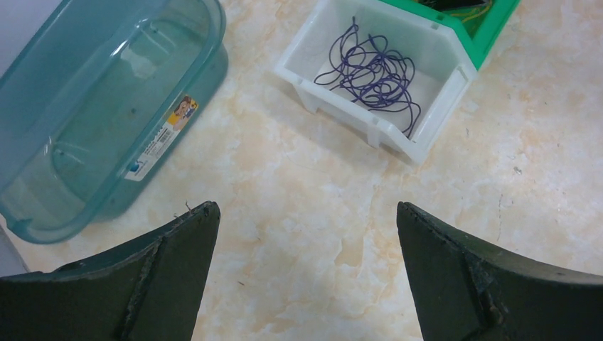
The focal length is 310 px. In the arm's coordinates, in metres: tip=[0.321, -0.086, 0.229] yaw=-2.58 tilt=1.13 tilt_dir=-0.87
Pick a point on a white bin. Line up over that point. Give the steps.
White bin: pixel (426, 42)
Going straight down, the gripper lands at: (358, 231)
Error right in the image ~ 0.082 m
Error up in the image ~ 0.178 m
Image right, in the arm's axes = (cos(yaw), sin(yaw)) = (cos(-2.58), sin(-2.58)) = (-0.846, -0.533)
Image up, in the arm's axes = (-sin(yaw), cos(yaw)) = (0.533, -0.846)
Move = error right * image right + error up * image up = 0.082 * (-0.846, -0.533) + 0.178 * (0.533, -0.846) = (0.026, -0.194) m
Target = tip + move = (0.321, -0.086) + (0.026, -0.194) = (0.347, -0.280) m
Length of the move = sqrt(0.026**2 + (-0.194)**2) = 0.196 m
Lined up to begin with (within 0.02 m)? 0.196 >= 0.02, so no
